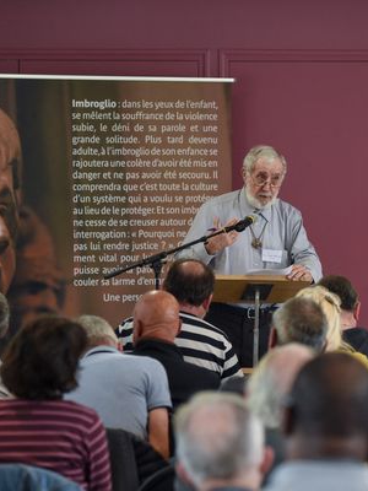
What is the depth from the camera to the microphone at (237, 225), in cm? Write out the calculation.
Opposite edges: (224, 231), (255, 219)
Actual span across the line of sight ≈ 15.2 cm
Span in pixels = √((255 - 224)² + (231 - 219)²) = 33 px
Focal length ≈ 1840 px
Depth = focal length × actual span / span in pixels = 1840 × 15.2 / 33 = 847.5 cm
